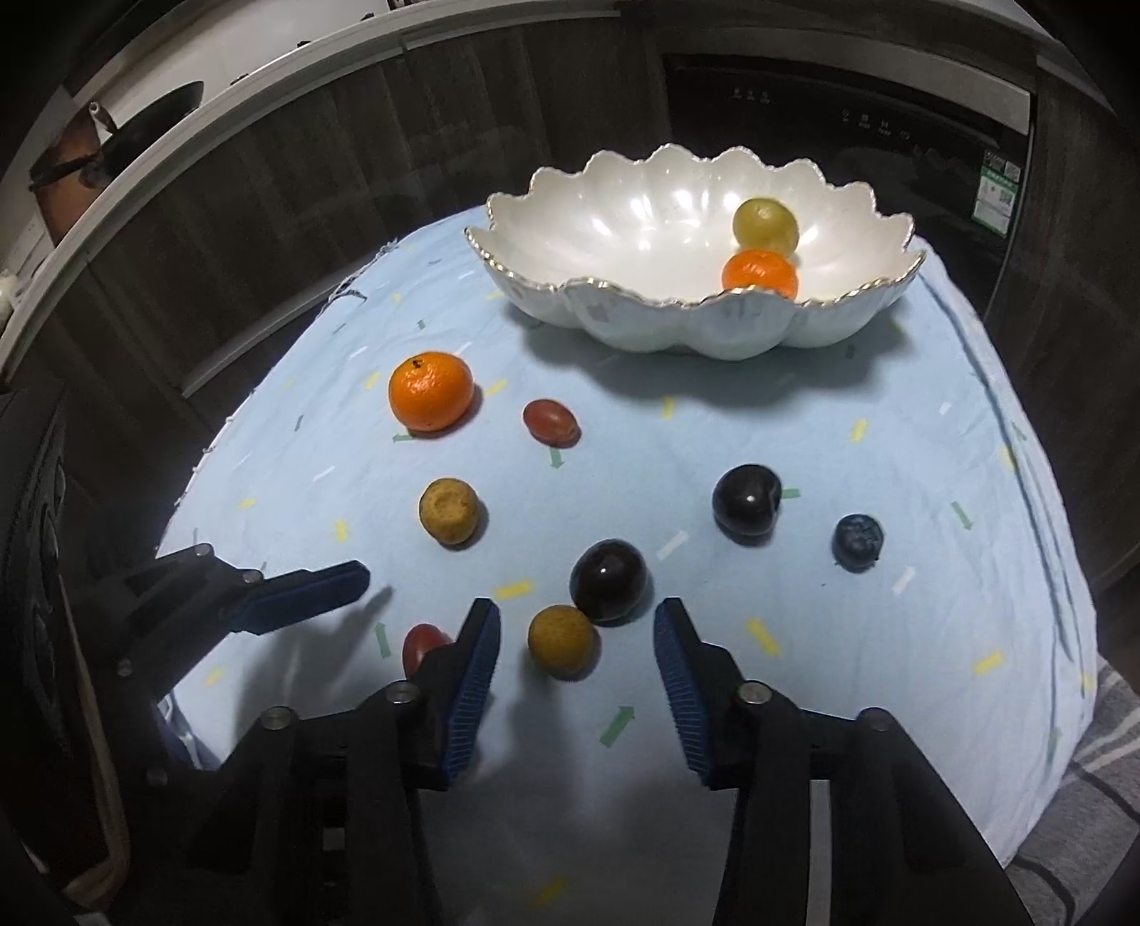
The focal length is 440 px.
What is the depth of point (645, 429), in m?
0.200
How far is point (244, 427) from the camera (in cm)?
26.6
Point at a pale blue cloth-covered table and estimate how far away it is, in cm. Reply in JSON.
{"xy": [890, 642], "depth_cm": 12.1}
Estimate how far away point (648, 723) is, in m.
0.126
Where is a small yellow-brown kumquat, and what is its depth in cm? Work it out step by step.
Pixel: (561, 640)
Opposite edges: (535, 615), (588, 667)
Size in the image = √((588 - 535)² + (667 - 615)²) = 74 px
True size ≈ 2.4 cm
Depth = focal length × true size / size in the image = 440 × 2.4 / 74 = 14.3 cm
